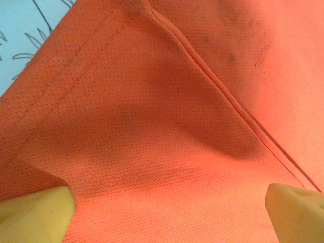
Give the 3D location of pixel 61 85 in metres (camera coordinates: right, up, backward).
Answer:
(-0.045, 0.016, -0.085)

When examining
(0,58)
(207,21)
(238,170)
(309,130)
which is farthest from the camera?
(309,130)

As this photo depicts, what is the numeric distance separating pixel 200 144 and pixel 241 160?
0.035 meters

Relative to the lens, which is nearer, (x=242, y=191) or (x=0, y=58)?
(x=0, y=58)

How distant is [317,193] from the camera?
7.8cm

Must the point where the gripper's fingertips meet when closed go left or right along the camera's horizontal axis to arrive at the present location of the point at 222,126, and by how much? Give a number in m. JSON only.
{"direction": "right", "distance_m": 0.033}

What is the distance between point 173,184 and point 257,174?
62mm

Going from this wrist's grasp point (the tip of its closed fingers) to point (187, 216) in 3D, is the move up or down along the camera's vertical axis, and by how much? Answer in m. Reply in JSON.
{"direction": "down", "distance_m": 0.023}

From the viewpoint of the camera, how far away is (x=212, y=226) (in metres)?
0.126

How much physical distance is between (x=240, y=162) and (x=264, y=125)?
0.030 metres

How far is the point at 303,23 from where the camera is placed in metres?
0.132

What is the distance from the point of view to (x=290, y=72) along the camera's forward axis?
135 millimetres

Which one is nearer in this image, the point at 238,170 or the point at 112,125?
the point at 112,125

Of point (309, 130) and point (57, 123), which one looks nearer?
point (57, 123)

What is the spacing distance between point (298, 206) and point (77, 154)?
0.093 meters

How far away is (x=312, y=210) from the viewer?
2.59 inches

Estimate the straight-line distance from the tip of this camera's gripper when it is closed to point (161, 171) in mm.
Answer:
15

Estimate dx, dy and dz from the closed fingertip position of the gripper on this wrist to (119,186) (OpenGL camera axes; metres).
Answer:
(-0.024, 0.001, -0.007)

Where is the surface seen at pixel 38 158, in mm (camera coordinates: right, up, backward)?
(-55, -16, -86)

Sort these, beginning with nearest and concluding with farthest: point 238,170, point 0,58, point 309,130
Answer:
point 0,58, point 238,170, point 309,130

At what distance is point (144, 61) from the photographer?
3.84 inches

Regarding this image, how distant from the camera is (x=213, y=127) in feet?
0.374

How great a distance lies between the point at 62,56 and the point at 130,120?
4.2 centimetres

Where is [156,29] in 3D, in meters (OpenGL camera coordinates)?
(-0.003, 0.045, -0.096)

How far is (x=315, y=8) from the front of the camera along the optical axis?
0.134 m

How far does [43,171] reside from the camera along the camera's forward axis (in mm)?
87

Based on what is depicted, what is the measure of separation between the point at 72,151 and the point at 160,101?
0.049m
